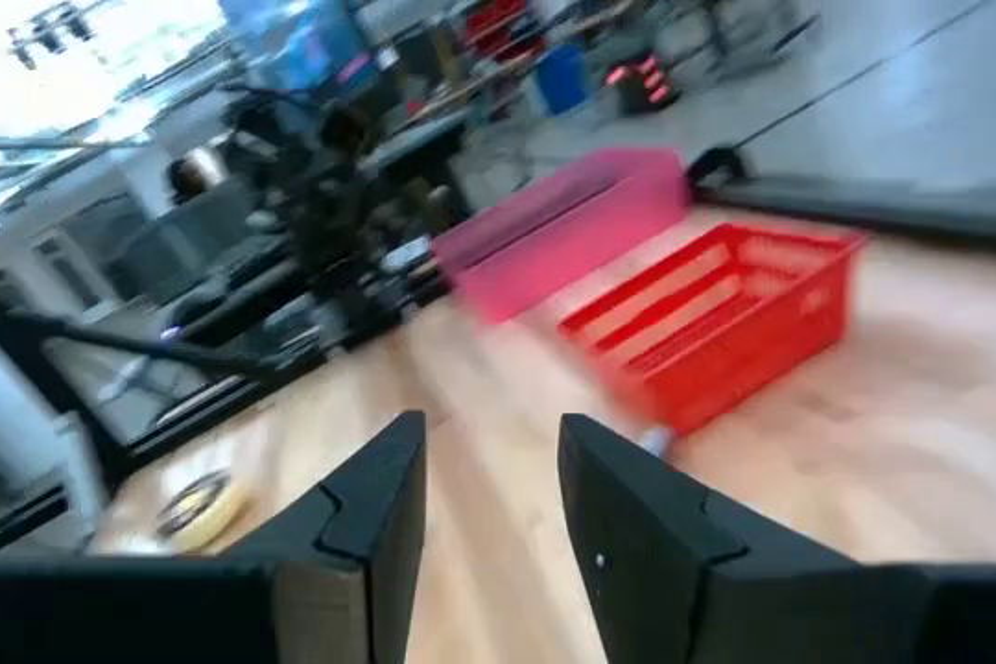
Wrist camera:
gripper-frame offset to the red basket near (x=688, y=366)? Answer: Right 12cm, down 7cm, forward 20cm
